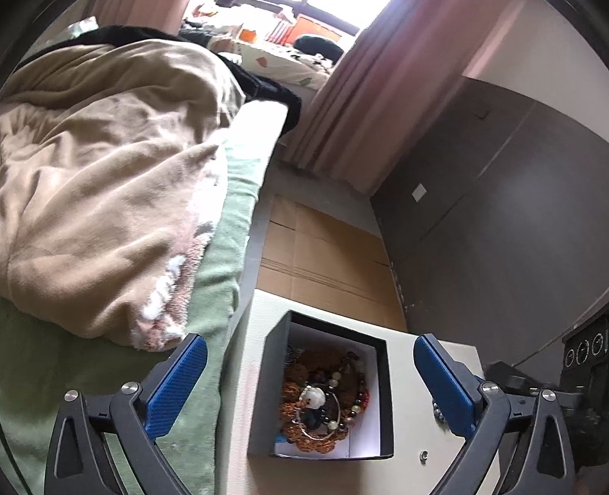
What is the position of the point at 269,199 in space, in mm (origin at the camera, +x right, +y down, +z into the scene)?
(-177, -240, 1213)

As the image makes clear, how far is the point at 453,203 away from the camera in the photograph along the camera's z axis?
99.0 centimetres

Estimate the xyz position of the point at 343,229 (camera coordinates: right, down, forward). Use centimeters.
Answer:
(21.2, -10.0, 133.2)

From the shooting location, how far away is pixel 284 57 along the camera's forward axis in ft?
3.808

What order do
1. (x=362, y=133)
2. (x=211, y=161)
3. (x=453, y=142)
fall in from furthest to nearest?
1. (x=362, y=133)
2. (x=453, y=142)
3. (x=211, y=161)

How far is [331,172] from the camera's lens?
156.3cm

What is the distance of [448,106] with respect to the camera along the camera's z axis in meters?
1.158

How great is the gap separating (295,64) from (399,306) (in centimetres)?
148.0

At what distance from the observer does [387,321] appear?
99.3cm

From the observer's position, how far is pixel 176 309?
0.194 m

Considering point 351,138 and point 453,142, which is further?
point 351,138

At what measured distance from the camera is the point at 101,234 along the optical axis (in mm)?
158

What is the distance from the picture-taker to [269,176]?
136.4cm

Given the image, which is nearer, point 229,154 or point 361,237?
point 229,154

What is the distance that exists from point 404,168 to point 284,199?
2.691 feet

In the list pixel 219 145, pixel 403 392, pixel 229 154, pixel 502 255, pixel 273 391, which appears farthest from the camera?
pixel 502 255

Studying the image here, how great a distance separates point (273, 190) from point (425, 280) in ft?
2.917

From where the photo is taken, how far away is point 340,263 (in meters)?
1.119

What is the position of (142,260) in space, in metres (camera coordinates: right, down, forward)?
(-0.140, 0.009, 0.180)

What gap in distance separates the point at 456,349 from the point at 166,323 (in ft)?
1.457

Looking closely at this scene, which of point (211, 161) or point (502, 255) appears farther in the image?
point (502, 255)

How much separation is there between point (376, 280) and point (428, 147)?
0.878m

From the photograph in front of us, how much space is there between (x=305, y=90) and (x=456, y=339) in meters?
1.516
